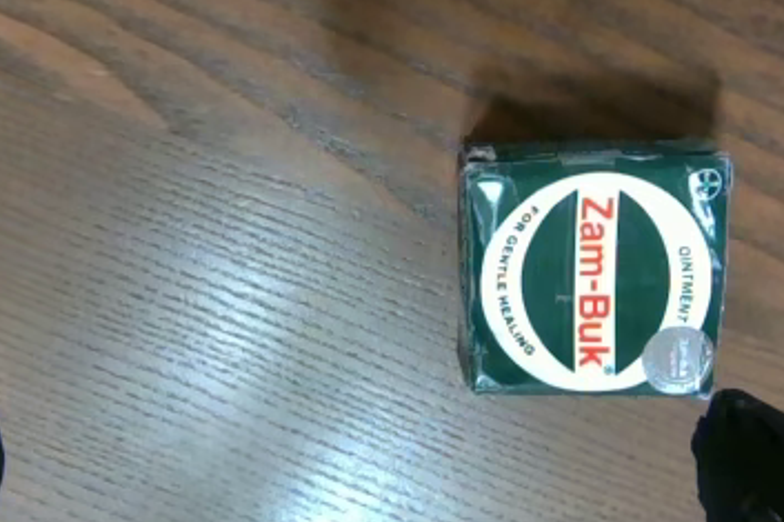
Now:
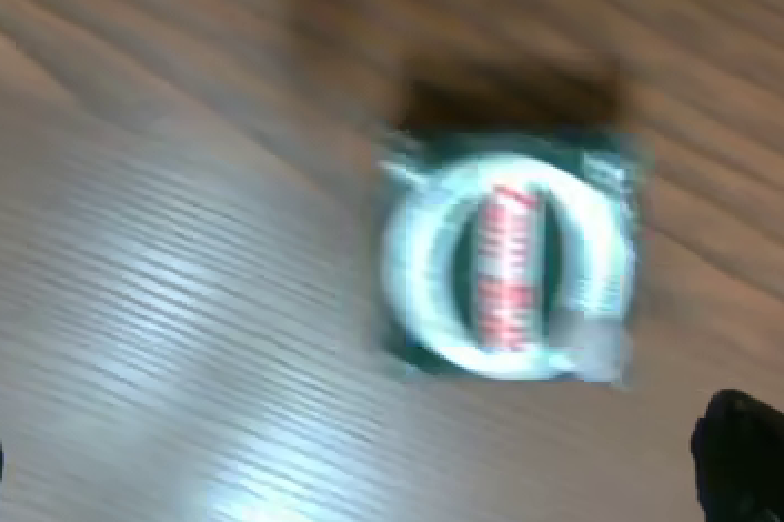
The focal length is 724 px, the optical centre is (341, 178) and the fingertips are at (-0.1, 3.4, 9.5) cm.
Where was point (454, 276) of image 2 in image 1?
[527, 287]
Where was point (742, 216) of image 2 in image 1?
out of view
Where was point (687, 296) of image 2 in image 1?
[781, 309]
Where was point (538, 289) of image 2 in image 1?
[613, 300]
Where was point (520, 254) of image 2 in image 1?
[593, 262]
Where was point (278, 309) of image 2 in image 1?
[354, 322]
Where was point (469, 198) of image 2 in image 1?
[544, 208]
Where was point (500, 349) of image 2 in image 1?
[577, 361]
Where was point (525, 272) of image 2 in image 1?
[598, 281]
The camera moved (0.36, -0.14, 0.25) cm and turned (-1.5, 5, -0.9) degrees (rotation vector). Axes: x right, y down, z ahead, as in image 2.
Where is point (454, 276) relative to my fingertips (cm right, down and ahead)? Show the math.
In image 1: (527, 287)
Lens distortion: small
Without the rotation = (527, 287) rotated by (1.5, -5, 0.9) degrees = (459, 268)
Shift in y = 268 − 276 = -8 px, too small to triangulate
Depth by eye ≈ 18.0 cm
Right of the camera = (x − centre x) × depth ÷ focal length = (454 − 341) × 18.0 ÷ 724 = 2.8 cm
Down from the camera = (y − centre y) × depth ÷ focal length = (276 − 178) × 18.0 ÷ 724 = 2.4 cm
Offset = (right, down, depth) − fingertips = (2.8, 2.4, 18.0) − (-0.1, 3.4, 9.5) = (2.9, -1.0, 8.5) cm
Between the fingers? no
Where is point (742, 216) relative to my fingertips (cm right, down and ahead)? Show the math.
In image 1: out of view, so can't triangulate
Depth by eye ≈ 20.1 cm
Right of the camera = (x − centre x) × depth ÷ focal length = (742 − 341) × 20.1 ÷ 724 = 11.1 cm
Down from the camera = (y − centre y) × depth ÷ focal length = (216 − 178) × 20.1 ÷ 724 = 1.1 cm
Offset = (right, down, depth) − fingertips = (11.1, 1.1, 20.1) − (-0.1, 3.4, 9.5) = (11.2, -2.3, 10.6) cm
Between the fingers? no
